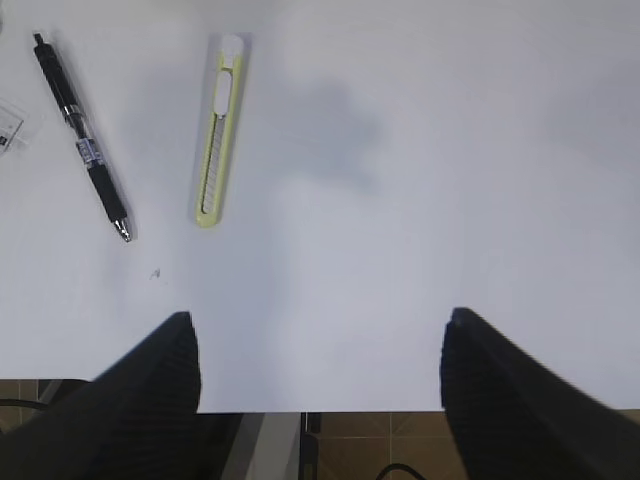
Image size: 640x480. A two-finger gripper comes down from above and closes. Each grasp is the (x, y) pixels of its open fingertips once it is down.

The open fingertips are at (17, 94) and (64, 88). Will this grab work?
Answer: No

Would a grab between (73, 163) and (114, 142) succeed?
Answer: Yes

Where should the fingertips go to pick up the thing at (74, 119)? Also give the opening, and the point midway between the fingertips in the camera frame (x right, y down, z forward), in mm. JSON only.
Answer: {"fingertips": [[65, 148], [110, 129]], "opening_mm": 33, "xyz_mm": [-156, -55, 330]}

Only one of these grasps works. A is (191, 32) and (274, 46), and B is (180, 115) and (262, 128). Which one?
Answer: B

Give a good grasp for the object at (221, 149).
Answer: [[192, 128], [247, 138]]

